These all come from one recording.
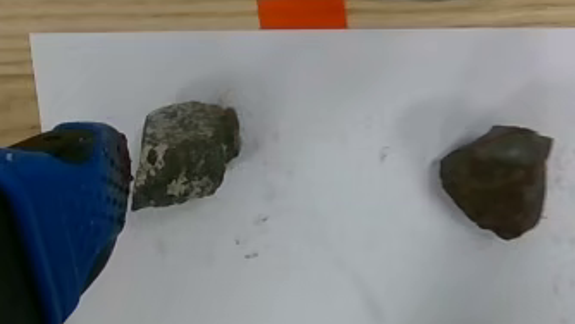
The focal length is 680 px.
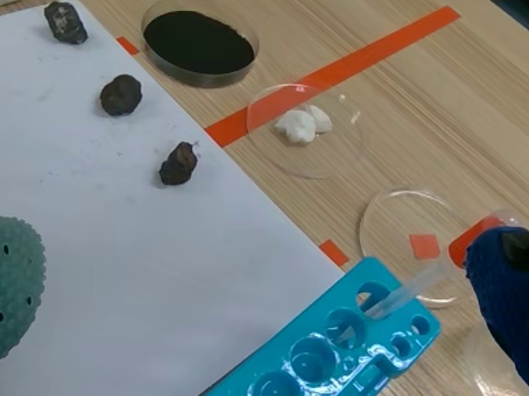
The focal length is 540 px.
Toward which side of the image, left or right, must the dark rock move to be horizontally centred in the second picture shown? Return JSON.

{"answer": "right"}

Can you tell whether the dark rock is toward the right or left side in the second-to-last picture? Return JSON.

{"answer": "right"}

